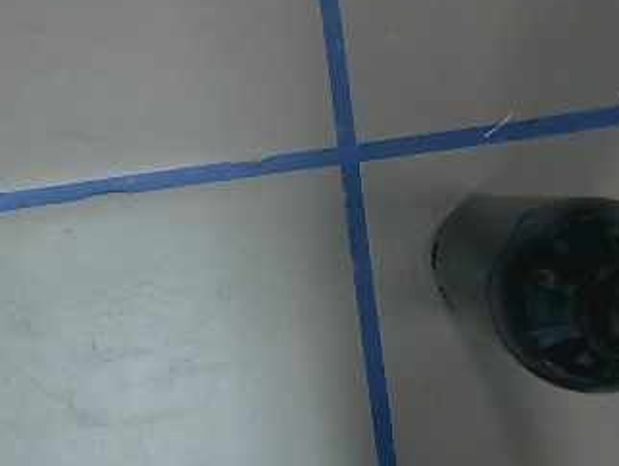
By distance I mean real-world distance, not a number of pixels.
[INFO] direct distance point (x=610, y=224)–point (x=122, y=91): 26.2 cm.
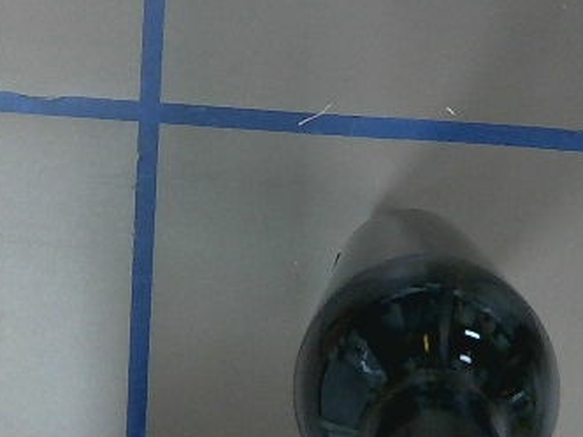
[INFO] direct distance point (x=62, y=132)–point (x=72, y=237): 5.2 cm.
